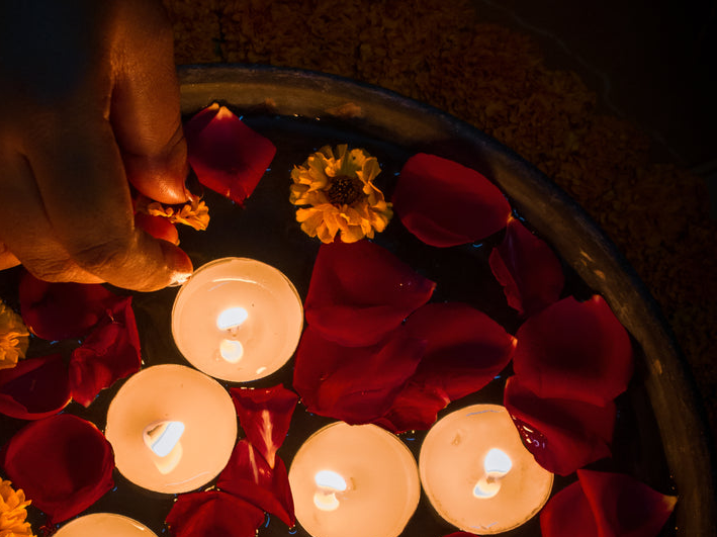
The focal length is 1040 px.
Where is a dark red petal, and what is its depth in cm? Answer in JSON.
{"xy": [361, 293], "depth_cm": 29.4}
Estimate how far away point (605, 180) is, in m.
0.31
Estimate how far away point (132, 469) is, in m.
0.29
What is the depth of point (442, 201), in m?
0.29
